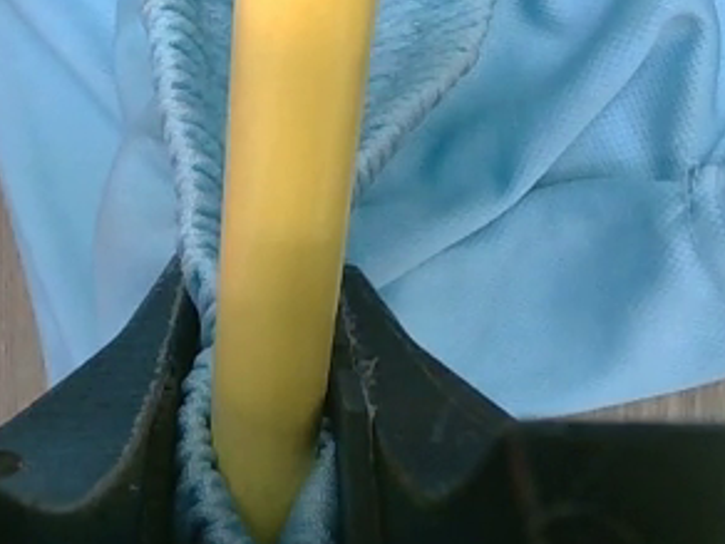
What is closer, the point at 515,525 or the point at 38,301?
the point at 515,525

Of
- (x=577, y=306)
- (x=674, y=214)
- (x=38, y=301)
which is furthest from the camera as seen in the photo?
(x=38, y=301)

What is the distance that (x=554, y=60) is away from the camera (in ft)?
0.824

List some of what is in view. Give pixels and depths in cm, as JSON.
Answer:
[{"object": "shorts", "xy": [664, 60], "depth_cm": 24.1}]

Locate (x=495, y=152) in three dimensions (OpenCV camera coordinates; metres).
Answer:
(0.034, -0.031, 0.256)

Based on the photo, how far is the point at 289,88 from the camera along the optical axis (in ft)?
0.252

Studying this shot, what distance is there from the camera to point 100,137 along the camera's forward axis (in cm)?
27.4

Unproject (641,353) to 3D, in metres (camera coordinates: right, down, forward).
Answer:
(0.072, 0.021, 0.261)

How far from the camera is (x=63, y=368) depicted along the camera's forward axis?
29.1 centimetres

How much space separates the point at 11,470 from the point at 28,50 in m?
0.243

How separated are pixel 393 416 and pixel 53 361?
0.228 metres

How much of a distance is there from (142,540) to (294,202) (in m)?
0.032

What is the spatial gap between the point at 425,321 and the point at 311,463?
0.168m

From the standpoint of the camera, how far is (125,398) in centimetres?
9.3

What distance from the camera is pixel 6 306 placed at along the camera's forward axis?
330 mm

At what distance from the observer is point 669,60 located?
0.241m

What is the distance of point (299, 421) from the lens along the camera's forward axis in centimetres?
10.1

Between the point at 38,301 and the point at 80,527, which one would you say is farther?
the point at 38,301
